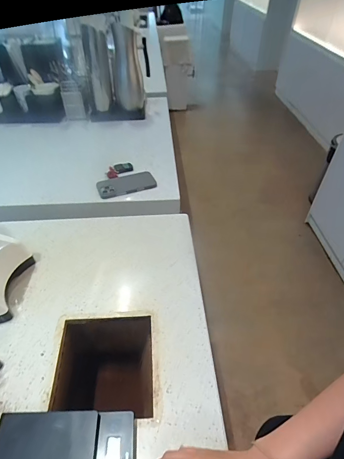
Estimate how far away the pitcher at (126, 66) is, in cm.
108.5
